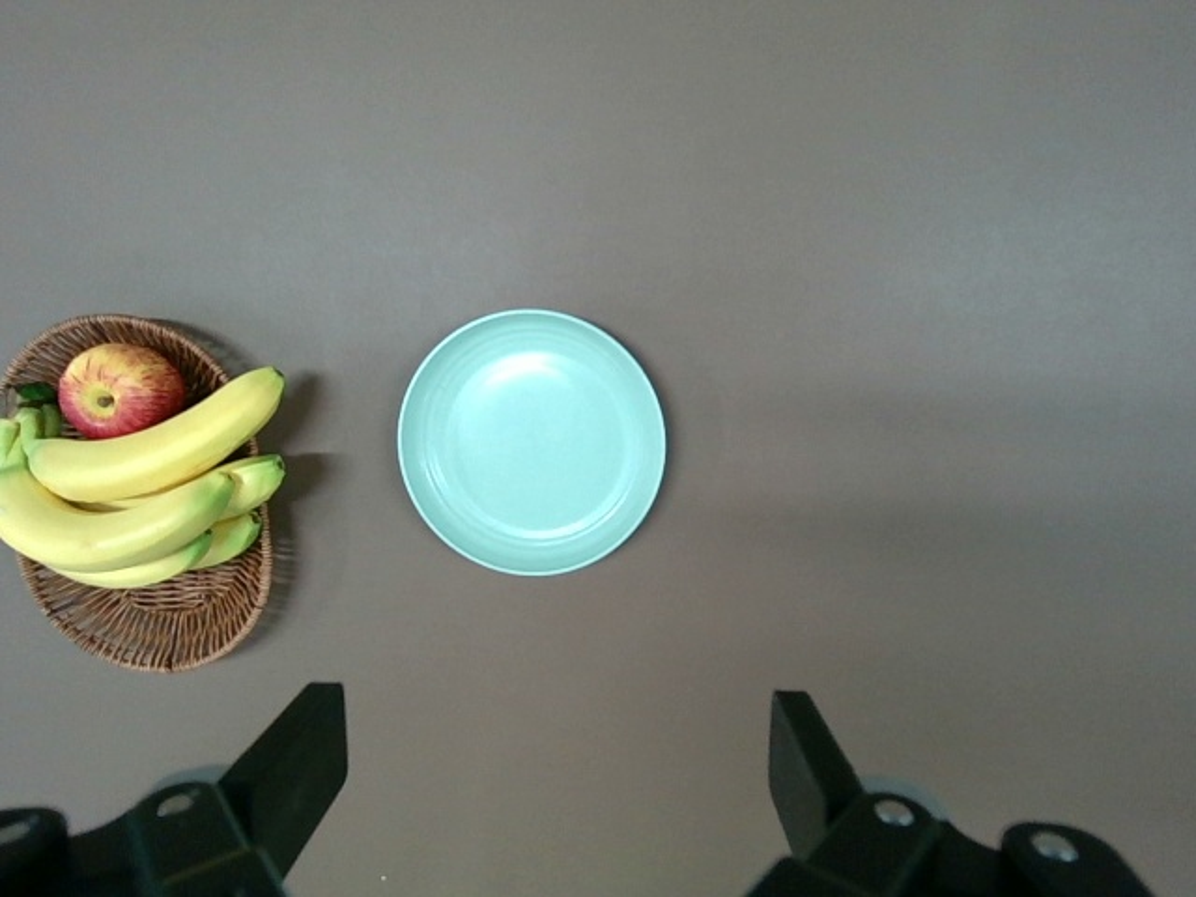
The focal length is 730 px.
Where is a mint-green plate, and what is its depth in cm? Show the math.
Pixel: (531, 441)
Endpoints: (397, 442), (666, 442)
Size in pixels = 666 − 397 = 269 px
Actual size ≈ 20.0 cm
Depth = focal length × actual size / size in pixels = 730 × 20.0 / 269 = 54.3 cm
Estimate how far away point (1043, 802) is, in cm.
59.0
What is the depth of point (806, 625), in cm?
57.4
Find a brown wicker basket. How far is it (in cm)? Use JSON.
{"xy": [170, 626], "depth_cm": 58.6}
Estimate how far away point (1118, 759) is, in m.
0.580
